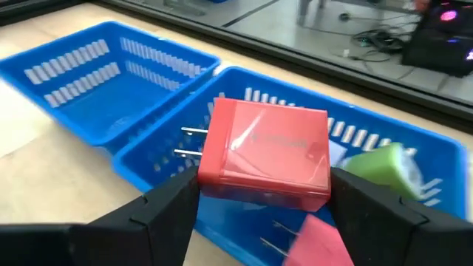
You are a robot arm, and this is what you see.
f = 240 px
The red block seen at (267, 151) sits 0.6in from the gripper's fingertips.
